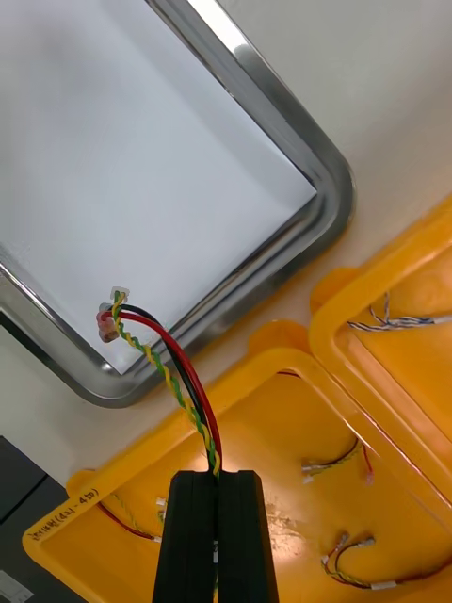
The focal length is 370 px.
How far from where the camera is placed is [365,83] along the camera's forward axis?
0.751 feet

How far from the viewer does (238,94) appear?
0.770ft

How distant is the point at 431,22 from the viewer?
21.4cm

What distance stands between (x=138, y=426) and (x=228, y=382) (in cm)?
14.6

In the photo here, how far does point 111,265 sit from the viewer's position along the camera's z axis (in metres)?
0.286

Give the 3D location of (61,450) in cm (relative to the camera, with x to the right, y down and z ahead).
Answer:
(-15.5, 14.8, 36.5)

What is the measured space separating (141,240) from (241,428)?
0.180 metres

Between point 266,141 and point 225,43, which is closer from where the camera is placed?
point 225,43

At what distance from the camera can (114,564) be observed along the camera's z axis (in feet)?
1.170

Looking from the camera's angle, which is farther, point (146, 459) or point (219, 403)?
point (146, 459)

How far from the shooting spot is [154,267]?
0.282 meters

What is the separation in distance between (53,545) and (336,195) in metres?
0.364

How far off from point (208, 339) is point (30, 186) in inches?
6.84

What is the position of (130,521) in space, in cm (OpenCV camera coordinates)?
(-9.0, 22.7, 38.0)

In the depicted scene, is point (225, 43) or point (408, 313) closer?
point (225, 43)

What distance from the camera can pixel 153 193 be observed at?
0.866ft

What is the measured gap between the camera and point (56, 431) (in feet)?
1.171
